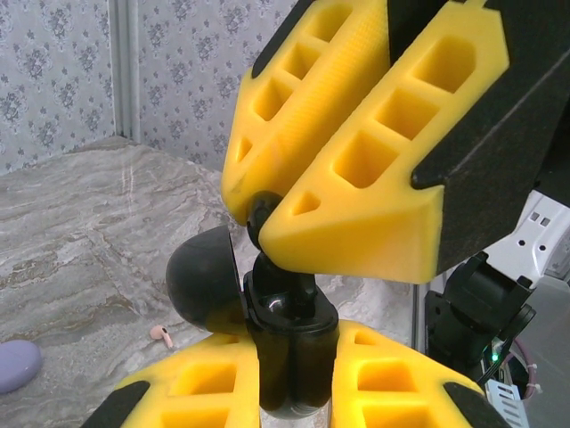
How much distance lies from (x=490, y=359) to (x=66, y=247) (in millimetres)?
591

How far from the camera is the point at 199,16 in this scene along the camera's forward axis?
0.697 meters

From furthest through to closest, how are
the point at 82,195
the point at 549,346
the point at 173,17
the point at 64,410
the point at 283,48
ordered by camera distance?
the point at 173,17, the point at 82,195, the point at 549,346, the point at 64,410, the point at 283,48

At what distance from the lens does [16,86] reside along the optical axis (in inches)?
23.29

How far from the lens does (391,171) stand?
63 millimetres

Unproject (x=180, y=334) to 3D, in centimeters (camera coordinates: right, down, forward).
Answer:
(-12.7, 14.0, 40.5)

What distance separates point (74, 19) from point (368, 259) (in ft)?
2.647

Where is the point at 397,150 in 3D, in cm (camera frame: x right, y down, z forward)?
(2.0, -1.2, 6.4)

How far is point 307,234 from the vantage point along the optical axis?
0.071m

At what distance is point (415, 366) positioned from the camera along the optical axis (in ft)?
0.216

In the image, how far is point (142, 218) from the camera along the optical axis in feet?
1.877

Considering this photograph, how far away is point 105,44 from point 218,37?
0.250m

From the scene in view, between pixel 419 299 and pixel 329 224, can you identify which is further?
pixel 419 299

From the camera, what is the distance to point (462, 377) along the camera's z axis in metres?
0.063

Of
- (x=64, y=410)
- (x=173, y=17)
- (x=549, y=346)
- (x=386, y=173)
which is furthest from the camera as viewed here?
(x=173, y=17)

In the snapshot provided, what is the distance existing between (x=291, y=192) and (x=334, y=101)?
2.9 centimetres

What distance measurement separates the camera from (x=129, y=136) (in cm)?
86.8

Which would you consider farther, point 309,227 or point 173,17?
point 173,17

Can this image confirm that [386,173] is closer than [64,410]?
Yes

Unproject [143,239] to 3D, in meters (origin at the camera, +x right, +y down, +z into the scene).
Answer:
(-0.222, 0.038, 0.531)

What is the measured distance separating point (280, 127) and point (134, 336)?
15.20 inches

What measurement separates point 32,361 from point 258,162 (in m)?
0.371

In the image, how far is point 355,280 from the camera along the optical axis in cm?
55.3
